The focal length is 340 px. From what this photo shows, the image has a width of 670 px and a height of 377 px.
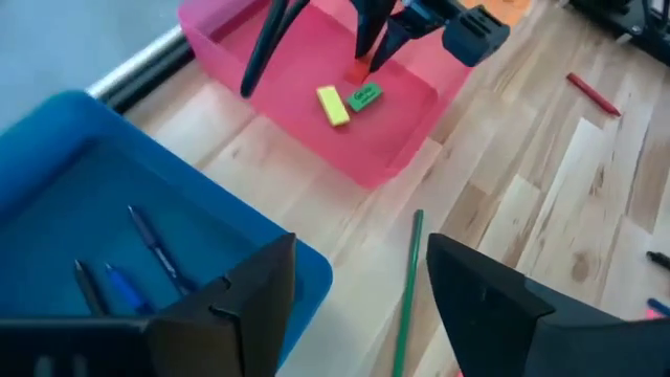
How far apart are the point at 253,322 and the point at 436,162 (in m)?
0.345

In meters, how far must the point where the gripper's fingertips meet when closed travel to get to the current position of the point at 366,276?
0.220

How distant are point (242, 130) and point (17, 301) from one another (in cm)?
22.8

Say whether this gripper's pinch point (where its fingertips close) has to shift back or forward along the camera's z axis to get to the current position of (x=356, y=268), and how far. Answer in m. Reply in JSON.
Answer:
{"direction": "forward", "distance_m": 0.212}

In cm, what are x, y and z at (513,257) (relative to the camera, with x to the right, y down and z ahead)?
(18.6, 6.9, 35.7)

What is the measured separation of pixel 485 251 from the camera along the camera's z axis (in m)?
0.353

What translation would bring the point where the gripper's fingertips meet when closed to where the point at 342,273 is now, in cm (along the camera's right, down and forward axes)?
(-0.5, 5.8, 20.8)

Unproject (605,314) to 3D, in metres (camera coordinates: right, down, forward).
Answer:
(0.048, 0.022, 0.060)

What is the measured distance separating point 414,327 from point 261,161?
8.50 inches

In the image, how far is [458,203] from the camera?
368mm

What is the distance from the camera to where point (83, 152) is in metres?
0.305

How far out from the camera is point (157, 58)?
1.148 feet

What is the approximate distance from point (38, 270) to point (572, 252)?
1.677ft

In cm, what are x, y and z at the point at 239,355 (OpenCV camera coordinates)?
(-1.7, 2.8, 5.8)

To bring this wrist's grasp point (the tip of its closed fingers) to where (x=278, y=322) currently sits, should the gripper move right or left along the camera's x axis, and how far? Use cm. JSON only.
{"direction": "left", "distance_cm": 2.4}

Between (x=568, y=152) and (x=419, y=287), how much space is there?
10.83 inches

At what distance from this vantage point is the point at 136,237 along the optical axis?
292mm

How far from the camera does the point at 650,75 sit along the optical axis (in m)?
0.510

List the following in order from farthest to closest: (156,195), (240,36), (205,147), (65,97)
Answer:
1. (240,36)
2. (205,147)
3. (156,195)
4. (65,97)

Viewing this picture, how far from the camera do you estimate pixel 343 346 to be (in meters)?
0.295

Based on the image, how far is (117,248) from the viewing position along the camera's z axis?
286 millimetres

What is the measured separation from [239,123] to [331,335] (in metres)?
0.227

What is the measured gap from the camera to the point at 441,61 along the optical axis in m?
0.411

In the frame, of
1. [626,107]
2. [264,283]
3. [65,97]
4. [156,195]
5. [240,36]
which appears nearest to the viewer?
[264,283]

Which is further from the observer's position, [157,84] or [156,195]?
[157,84]

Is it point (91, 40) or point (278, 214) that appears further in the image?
point (91, 40)

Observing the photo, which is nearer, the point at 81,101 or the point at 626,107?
the point at 81,101
